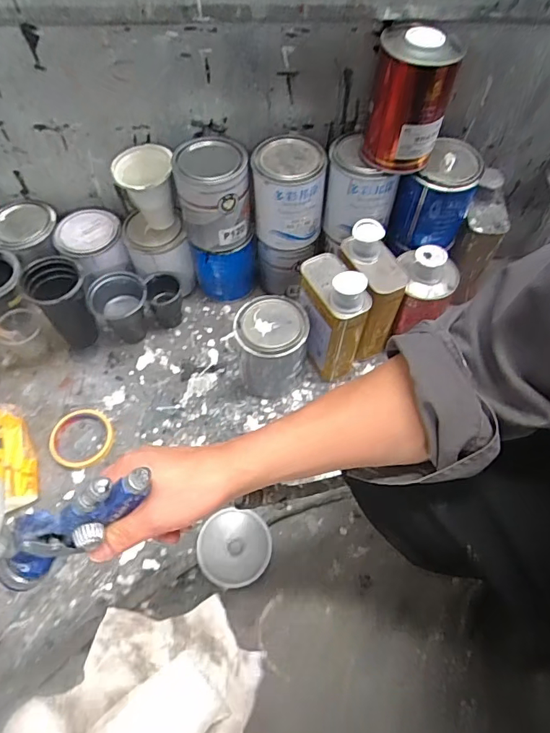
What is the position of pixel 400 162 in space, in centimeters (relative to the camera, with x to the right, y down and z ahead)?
(16.8, -27.3, 64.6)

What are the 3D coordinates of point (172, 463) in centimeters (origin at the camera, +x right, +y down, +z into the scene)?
(-7.9, 7.5, 37.2)

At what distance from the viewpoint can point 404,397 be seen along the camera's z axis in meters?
0.38

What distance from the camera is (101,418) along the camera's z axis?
0.77m

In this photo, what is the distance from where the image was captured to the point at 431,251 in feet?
2.32

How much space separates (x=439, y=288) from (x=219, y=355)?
373 mm

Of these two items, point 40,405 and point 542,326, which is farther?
point 40,405

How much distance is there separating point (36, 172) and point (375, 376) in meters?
0.70

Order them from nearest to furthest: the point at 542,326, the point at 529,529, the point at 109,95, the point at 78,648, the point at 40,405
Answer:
the point at 542,326, the point at 529,529, the point at 78,648, the point at 109,95, the point at 40,405

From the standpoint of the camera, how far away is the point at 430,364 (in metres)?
0.36

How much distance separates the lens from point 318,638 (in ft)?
2.02

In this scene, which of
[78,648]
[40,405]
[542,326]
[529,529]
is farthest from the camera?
[40,405]

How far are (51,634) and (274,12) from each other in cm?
81.1

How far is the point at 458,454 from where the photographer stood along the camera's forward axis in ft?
1.17

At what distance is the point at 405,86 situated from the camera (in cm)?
61.0

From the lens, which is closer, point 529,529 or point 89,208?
point 529,529

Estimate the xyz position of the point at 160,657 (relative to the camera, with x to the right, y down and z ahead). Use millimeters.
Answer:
(-88, 225, 373)

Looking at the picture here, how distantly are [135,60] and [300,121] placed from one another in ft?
0.78

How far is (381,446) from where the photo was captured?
37.9cm

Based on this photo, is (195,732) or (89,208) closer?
(195,732)

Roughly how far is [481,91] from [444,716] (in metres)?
0.81

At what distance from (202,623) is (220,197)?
21.06 inches

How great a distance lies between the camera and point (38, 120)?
72.0 centimetres
